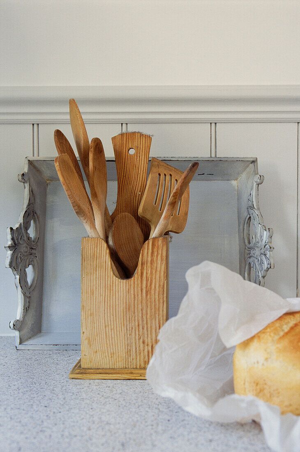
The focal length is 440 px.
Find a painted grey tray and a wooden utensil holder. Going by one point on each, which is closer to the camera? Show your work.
Painted grey tray: pixel (62, 235), depth: about 75.1 cm
Wooden utensil holder: pixel (121, 310), depth: about 56.7 cm
Comparison: 56.7 < 75.1
Closer to the camera: wooden utensil holder
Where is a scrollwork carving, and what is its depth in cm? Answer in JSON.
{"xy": [23, 252], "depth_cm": 70.1}
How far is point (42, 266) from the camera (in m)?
0.744
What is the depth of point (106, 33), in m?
0.781
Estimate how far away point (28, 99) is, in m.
0.767
